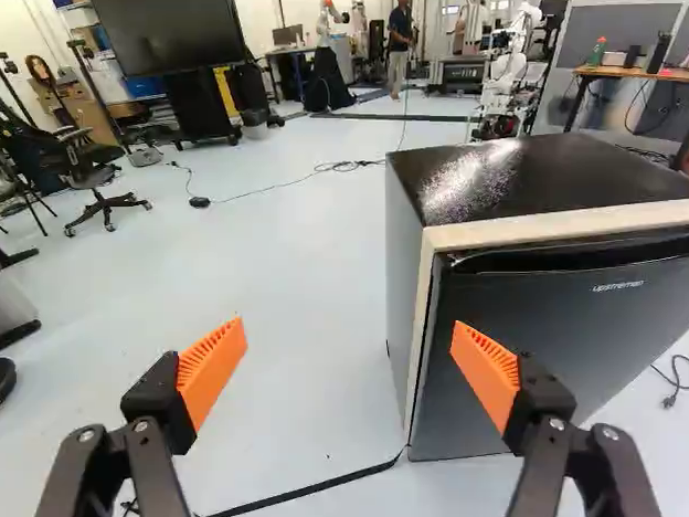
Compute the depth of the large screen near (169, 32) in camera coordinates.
2.85 m.
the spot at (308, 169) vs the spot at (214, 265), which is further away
The spot at (308, 169).
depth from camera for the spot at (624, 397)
0.84 m.
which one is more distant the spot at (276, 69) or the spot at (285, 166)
The spot at (276, 69).
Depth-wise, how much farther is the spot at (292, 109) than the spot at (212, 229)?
3.47 m.
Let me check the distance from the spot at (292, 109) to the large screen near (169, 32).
2.86 m.
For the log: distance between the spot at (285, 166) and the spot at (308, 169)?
0.33 m.
